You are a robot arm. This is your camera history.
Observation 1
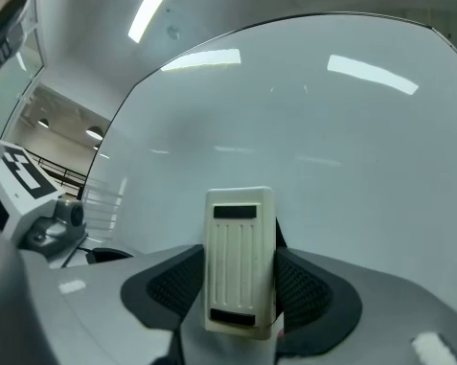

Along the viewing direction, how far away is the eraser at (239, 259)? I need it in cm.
About 8.9 cm

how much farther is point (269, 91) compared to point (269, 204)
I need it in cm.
About 9.5 cm

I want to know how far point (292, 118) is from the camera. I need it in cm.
About 15.7 cm

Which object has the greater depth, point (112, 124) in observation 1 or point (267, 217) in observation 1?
Point (112, 124) in observation 1

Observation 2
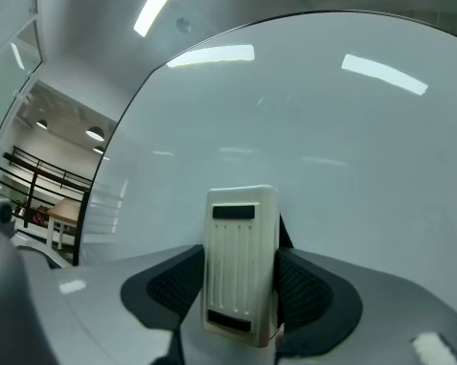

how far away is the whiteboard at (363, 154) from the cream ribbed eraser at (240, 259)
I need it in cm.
About 14.6 cm

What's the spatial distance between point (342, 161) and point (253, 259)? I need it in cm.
About 12.0 cm

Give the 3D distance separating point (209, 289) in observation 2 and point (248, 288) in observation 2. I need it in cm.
About 3.0 cm

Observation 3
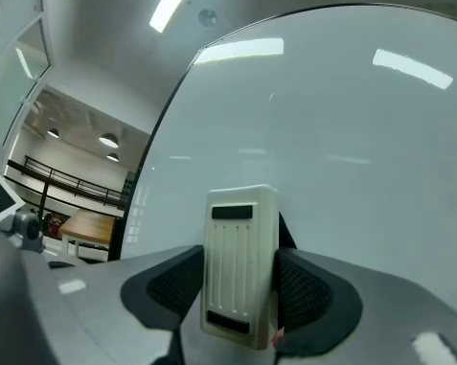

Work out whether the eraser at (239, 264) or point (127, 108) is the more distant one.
Point (127, 108)

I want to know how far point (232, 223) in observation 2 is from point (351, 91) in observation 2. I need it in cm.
About 20.7 cm

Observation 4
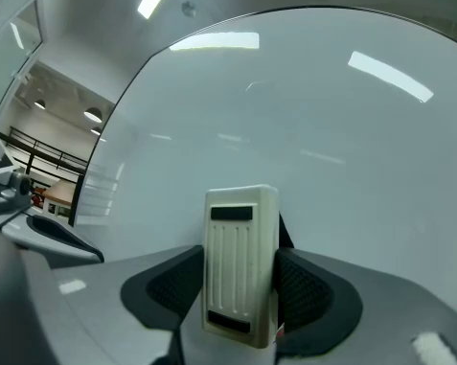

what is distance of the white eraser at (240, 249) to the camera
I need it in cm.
About 9.3 cm

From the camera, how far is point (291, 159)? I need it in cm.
About 13.0 cm

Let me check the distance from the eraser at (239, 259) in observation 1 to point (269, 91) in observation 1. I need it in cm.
About 21.6 cm

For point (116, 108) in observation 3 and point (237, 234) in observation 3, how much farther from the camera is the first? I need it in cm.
About 183.3 cm

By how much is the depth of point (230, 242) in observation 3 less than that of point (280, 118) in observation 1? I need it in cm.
7.1 cm

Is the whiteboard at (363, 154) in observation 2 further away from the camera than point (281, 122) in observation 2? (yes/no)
No

